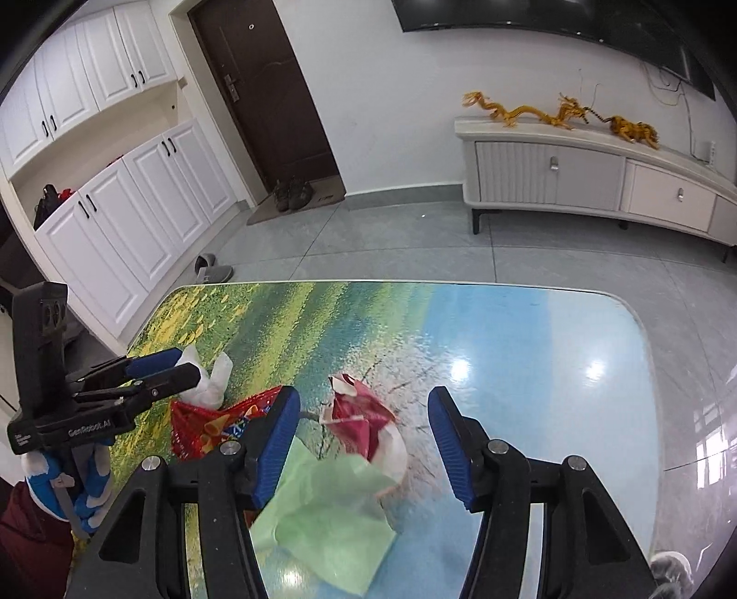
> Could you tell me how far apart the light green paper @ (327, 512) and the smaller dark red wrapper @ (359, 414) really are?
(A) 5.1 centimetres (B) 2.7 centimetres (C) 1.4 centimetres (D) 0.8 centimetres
(A)
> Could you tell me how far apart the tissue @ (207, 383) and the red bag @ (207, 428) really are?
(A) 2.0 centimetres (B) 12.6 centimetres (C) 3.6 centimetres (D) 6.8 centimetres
(D)
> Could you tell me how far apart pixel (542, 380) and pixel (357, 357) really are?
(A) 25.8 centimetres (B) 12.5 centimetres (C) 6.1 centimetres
(B)
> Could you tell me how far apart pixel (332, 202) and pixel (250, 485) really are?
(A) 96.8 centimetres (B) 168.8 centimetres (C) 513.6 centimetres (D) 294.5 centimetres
(B)
